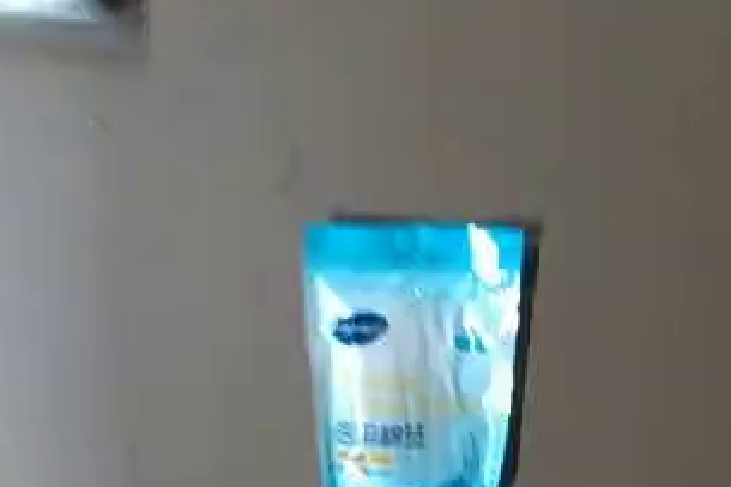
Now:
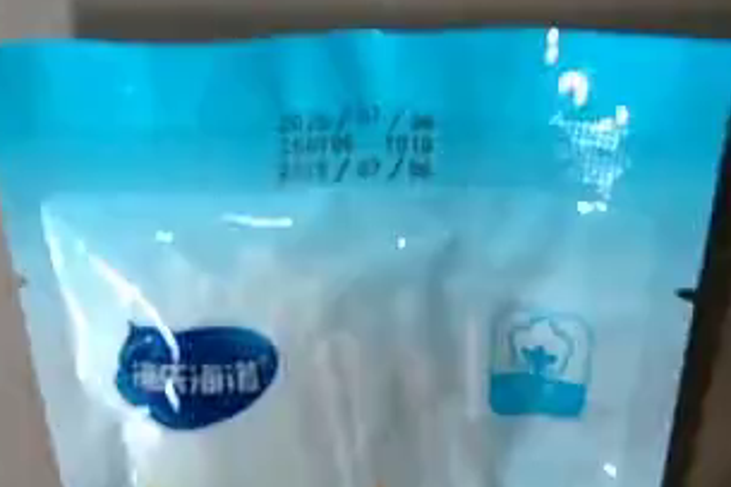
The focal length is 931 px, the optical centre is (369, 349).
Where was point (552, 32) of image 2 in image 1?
[470, 226]
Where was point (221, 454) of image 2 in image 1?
[365, 355]
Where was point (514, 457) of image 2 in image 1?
[462, 366]
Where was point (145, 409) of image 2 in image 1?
[342, 340]
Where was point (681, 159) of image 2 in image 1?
[510, 265]
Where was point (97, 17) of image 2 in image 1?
[339, 219]
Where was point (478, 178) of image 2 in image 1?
[450, 270]
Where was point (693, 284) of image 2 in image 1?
[516, 304]
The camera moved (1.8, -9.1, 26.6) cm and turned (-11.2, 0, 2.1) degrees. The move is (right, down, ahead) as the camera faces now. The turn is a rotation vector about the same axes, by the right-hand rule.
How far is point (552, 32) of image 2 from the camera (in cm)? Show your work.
Match in image 1: (470, 226)
Lens distortion: small
With the camera's turn undone = (470, 226) rotated by (11.2, 0, -2.1) degrees = (467, 30)
Shift in x = 467 - 552 = -85 px
Pixels from centre = 467 - 369 = 98 px
Depth = (focal length × move right - pixels from centre × move ahead) / shift = (931 × 1.8 - 98 × 26.6) / (-85) = (1675.8 - 2606.8) / (-85) = -931 / (-85) = 11.0 cm
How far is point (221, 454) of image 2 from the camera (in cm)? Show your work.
Match in image 1: (365, 355)
Lens distortion: small
With the camera's turn undone = (365, 355) rotated by (11.2, 0, -2.1) degrees = (362, 171)
Shift in y = 171 - 454 = -283 px
Pixels from centre = 171 - 349 = -178 px
Depth = (focal length × move down - pixels from centre × move ahead) / shift = (931 × (-9.1) - (-178) × 26.6) / (-283) = (-8472.1 - (-4734.8)) / (-283) = -3737.3 / (-283) = 13.2 cm
